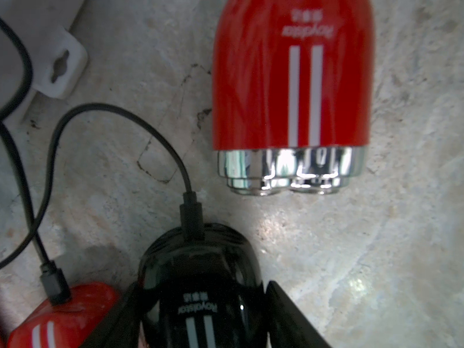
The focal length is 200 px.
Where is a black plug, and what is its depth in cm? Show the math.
Location: (53, 280)
Edges: (45, 263), (63, 303)
Size in pixels = √((63 − 45)² + (303 − 263)²) = 44 px
True size ≈ 1.9 cm
Depth = focal length × true size ÷ size in pixels = 200 × 1.9 ÷ 44 = 8.6 cm
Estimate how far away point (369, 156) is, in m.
0.097
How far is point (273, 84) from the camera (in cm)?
6.2
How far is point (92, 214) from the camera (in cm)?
10.4
